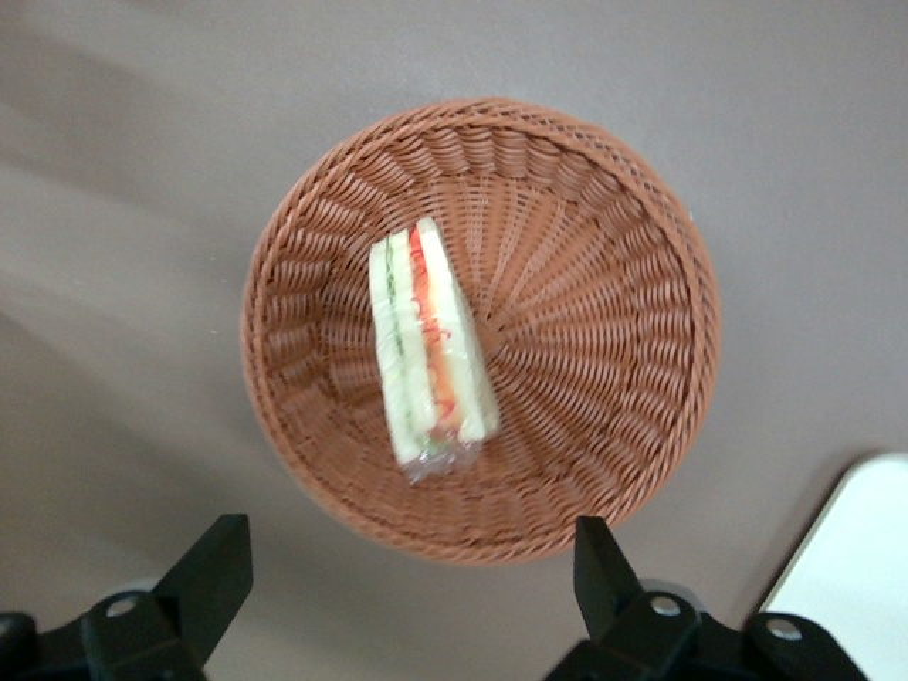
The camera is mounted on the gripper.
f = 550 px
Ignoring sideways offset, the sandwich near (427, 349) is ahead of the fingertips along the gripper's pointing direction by 139 millimeters.
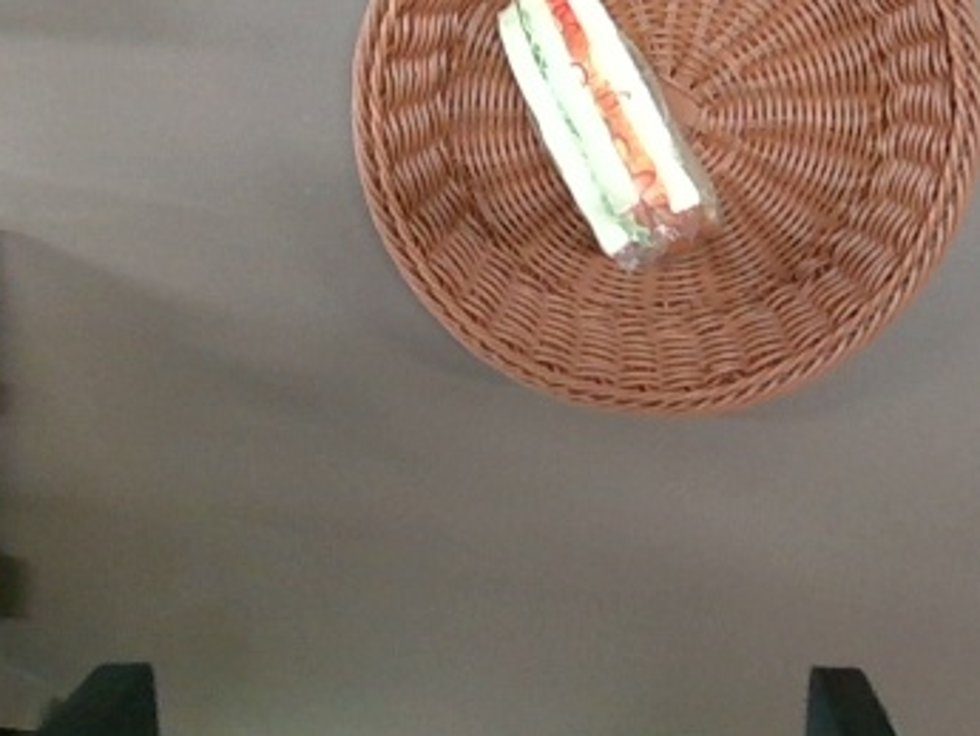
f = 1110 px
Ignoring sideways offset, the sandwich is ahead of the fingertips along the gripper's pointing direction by 330 millimeters.
